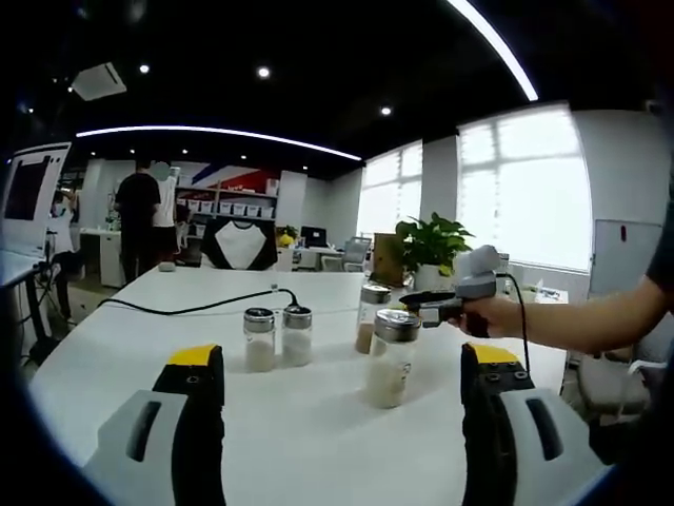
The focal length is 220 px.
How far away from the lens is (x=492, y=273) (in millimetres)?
258

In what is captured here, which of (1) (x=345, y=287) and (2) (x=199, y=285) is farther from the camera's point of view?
(1) (x=345, y=287)

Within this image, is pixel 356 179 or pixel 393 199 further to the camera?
pixel 356 179

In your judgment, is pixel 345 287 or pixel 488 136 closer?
pixel 345 287

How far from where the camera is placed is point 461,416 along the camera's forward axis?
186mm

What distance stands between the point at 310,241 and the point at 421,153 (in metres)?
2.19

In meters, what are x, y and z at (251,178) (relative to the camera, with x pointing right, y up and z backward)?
(-2.169, 1.672, -4.615)

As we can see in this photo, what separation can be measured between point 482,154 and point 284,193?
4.12 meters

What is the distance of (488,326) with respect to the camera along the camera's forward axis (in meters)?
0.25

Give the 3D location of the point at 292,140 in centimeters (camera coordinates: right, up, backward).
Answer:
(-86.2, 180.5, -324.2)

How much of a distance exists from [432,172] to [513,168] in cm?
118.1

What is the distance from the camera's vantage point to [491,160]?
78.37 inches

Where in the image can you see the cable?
[201, 308]

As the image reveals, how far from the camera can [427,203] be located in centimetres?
281.8

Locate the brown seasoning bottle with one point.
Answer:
[369, 316]

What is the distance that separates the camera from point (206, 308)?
415 mm

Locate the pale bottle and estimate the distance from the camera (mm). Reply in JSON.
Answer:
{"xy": [390, 358], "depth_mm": 216}

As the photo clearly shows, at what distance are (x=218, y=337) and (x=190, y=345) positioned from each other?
0.202 feet

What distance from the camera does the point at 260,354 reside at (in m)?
0.27

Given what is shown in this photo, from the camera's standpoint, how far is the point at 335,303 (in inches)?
26.43
